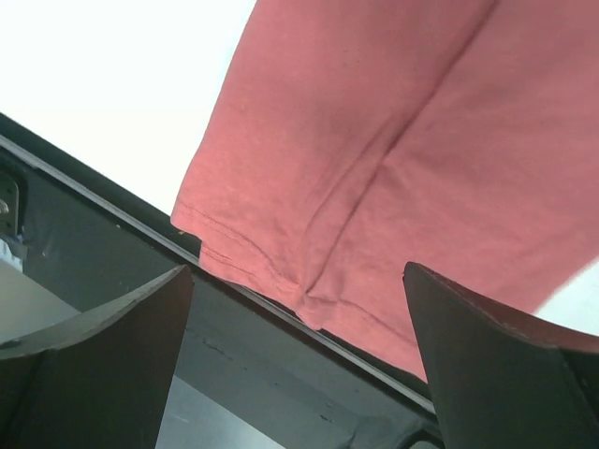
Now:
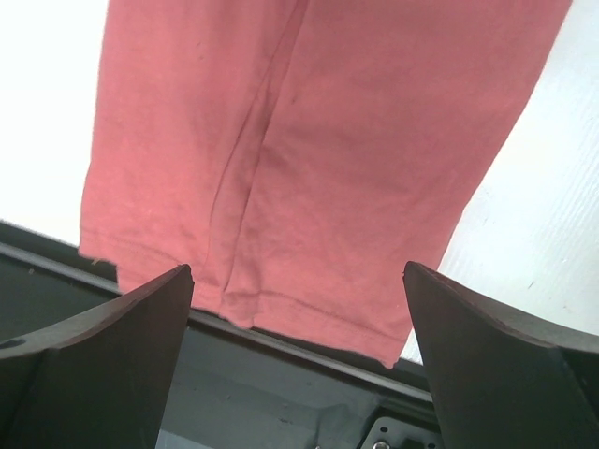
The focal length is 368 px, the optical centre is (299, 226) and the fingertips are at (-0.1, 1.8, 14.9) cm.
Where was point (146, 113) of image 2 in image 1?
[271, 106]
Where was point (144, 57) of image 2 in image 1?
[284, 52]
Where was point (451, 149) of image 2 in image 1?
[583, 210]
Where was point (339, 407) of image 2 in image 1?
[381, 419]
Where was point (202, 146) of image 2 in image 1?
[321, 151]
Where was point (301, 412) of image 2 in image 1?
[343, 415]
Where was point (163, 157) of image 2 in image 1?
[276, 152]
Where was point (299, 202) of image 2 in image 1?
[403, 225]
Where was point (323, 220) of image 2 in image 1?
[421, 247]
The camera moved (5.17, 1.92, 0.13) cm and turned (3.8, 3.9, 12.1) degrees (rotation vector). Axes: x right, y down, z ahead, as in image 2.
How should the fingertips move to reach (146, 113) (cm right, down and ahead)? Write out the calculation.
Same point in image 1: (271, 106)
Lens distortion: small
With the camera's turn undone = (271, 106) rotated by (-3.8, -3.9, -12.1) degrees = (225, 142)
Disparity in x = 225 - 146 = 79 px
Pixels from centre = 225 - 299 = -74 px
Depth = (focal length × move right - pixels from centre × move ahead) / disparity = (368 × 5.17 - (-74) × 0.13) / 79 = (1902.56 - (-9.62)) / 79 = 1912.18 / 79 = 24.2 cm
Right of the camera ≈ -10.2 cm
Down from the camera ≈ -7.5 cm
From the fingertips = (right, down, depth) - fingertips = (-10.2, -7.5, 24.2) - (-0.1, 1.8, 14.9) = (-10.1, -9.3, 9.3) cm
Would the fingertips close on that exact spot? no
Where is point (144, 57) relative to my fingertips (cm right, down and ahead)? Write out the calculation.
Same point in image 1: (284, 52)
Lens distortion: small
With the camera's turn undone = (284, 52) rotated by (-3.8, -3.9, -12.1) degrees = (227, 89)
Disparity in x = 227 - 144 = 83 px
Pixels from centre = 227 - 299 = -72 px
Depth = (focal length × move right - pixels from centre × move ahead) / disparity = (368 × 5.17 - (-72) × 0.13) / 83 = (1902.56 - (-9.36)) / 83 = 1911.92 / 83 = 23.0 cm
Right of the camera = (x - centre x) × depth / focal length = (144 - 299) × 23.0 / 368 = -9.7 cm
Down from the camera = (y - centre y) × depth / focal length = (57 - 226) × 23.0 / 368 = -10.6 cm
From the fingertips = (right, down, depth) - fingertips = (-9.7, -10.6, 23.0) - (-0.1, 1.8, 14.9) = (-9.6, -12.4, 8.1) cm
Would the fingertips close on that exact spot? no
